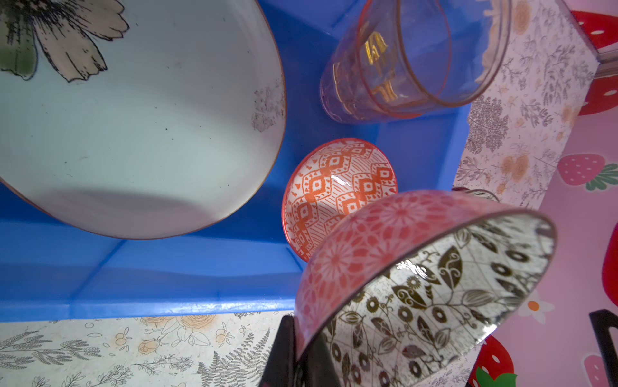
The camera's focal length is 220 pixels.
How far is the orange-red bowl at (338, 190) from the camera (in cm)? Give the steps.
Actual size ≈ 11.1 cm
Opposite edges: (282, 227), (381, 151)
Size in pixels = √((381 - 282)² + (227 - 151)²) = 125 px
Depth = focal length · actual size / size in pixels = 220 · 11.1 / 125 = 19.5 cm
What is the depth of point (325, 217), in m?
0.22
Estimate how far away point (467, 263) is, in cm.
11.5
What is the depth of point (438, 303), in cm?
12.6
